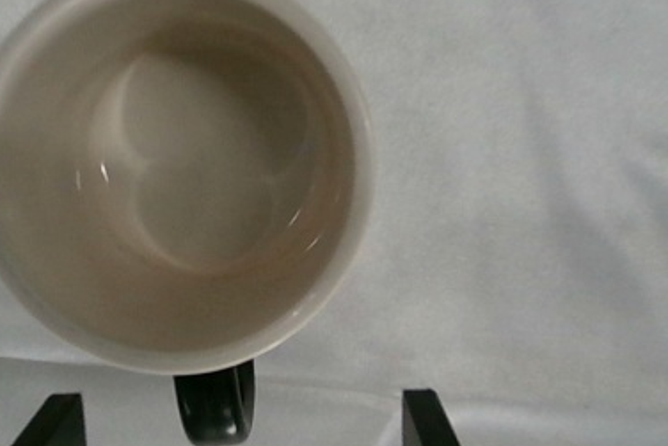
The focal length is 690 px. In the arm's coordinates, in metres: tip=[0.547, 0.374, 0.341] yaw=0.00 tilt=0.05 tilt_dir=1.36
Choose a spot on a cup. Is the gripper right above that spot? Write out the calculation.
Cup: at (169, 155)
Going straight down, the gripper lands at: (251, 356)
Error right in the picture ≈ -0.030 m
Error up in the picture ≈ 0.057 m
Picture right, in the arm's axes = (cos(yaw), sin(yaw)) = (cos(0.00), sin(0.00)) = (1.000, 0.000)
Picture up, in the arm's axes = (-sin(yaw), cos(yaw)) = (0.000, 1.000)
Move = error right × picture right + error up × picture up = -0.030 × (1.000, 0.000) + 0.057 × (0.000, 1.000) = (-0.030, 0.057) m
New position = tip + move = (0.547, 0.374) + (-0.030, 0.057) = (0.517, 0.431) m
Distance to move = √((-0.030)² + 0.057²) = 0.064 m
Lined up (within 0.02 m)? 0.064 ≥ 0.02, so no
